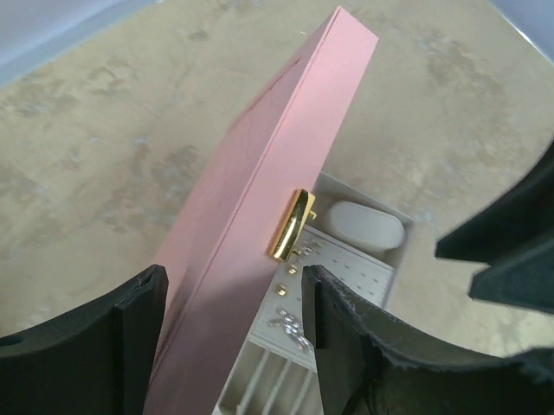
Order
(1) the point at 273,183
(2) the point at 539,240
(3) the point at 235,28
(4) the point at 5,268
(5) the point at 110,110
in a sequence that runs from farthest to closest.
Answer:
1. (3) the point at 235,28
2. (5) the point at 110,110
3. (4) the point at 5,268
4. (2) the point at 539,240
5. (1) the point at 273,183

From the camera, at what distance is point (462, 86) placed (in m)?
0.52

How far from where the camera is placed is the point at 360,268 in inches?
13.24

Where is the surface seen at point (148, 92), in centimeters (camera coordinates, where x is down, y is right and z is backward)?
(-13.2, -14.8, -42.1)

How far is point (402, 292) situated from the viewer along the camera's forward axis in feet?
1.39

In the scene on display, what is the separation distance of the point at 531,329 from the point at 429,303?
132 millimetres

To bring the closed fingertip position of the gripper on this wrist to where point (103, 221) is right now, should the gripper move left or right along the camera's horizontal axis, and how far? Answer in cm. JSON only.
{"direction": "left", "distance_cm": 16.3}

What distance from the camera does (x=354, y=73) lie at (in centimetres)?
16.8

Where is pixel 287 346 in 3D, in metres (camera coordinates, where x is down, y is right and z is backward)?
(0.114, 0.008, -0.305)

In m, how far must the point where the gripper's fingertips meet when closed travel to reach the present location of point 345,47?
0.11

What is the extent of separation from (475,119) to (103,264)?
0.50 meters

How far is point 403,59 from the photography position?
0.51m

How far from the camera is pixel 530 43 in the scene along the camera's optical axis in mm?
575

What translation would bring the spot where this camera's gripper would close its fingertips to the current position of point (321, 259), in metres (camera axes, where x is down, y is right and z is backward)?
(0.020, 0.054, -0.185)

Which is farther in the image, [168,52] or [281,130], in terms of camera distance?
[168,52]

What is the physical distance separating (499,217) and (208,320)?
0.19 m

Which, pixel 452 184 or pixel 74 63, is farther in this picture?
pixel 452 184

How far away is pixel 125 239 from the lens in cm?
37.3

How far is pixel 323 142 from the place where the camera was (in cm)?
15.7

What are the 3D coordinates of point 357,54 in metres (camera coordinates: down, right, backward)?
(-0.069, 0.036, -0.170)

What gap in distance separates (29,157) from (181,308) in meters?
0.34

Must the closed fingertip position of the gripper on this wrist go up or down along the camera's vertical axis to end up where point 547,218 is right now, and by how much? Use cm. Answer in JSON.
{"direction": "up", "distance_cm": 2.0}

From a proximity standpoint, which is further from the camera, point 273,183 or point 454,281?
point 454,281

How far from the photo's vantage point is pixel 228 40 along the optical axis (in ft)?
1.52

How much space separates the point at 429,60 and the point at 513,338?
0.37 m

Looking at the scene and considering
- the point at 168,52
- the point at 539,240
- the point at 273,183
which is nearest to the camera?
the point at 273,183

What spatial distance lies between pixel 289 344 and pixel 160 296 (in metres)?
0.20
